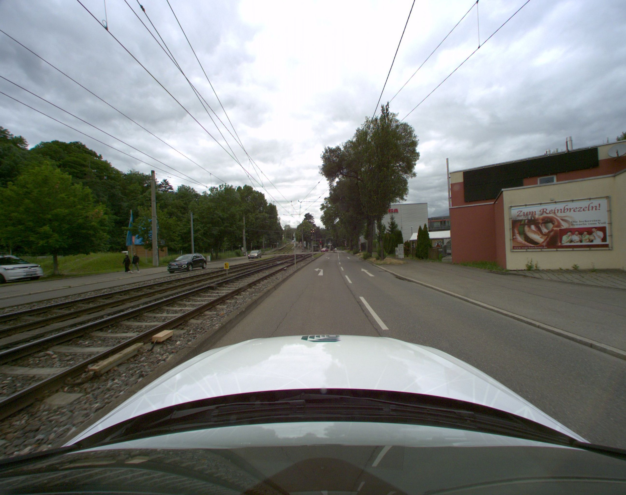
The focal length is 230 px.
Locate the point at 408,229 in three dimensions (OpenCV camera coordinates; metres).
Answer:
(24.94, -4.45, 64.15)

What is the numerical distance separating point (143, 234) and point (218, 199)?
16.9 metres

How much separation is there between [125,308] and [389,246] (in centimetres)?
3355

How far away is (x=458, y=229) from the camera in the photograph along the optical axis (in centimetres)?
1621

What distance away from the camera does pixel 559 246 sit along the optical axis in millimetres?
10435

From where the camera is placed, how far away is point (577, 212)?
1013 cm

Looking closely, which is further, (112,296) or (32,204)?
(32,204)

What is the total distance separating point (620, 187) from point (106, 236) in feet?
101

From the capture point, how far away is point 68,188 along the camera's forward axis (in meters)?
18.0

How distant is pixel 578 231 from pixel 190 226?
40.6 metres

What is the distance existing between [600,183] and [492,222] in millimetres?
5531

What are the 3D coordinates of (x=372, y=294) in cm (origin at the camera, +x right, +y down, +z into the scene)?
(186, 159, 788)

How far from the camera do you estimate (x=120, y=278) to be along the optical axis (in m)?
18.7

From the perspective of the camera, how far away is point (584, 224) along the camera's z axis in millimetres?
10044

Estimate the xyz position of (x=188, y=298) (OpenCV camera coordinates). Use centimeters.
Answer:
(-426, 171, 775)

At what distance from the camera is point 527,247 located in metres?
11.0

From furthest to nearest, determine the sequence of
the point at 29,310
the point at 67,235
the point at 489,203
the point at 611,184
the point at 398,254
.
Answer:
the point at 398,254 > the point at 67,235 > the point at 489,203 > the point at 611,184 > the point at 29,310

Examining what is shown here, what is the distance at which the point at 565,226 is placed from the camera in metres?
10.3

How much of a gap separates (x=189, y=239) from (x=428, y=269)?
3492 centimetres

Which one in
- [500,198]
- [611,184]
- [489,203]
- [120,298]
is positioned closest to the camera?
[120,298]

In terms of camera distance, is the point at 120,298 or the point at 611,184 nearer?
the point at 120,298

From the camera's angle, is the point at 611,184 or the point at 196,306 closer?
the point at 196,306

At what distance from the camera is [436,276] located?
1157 cm
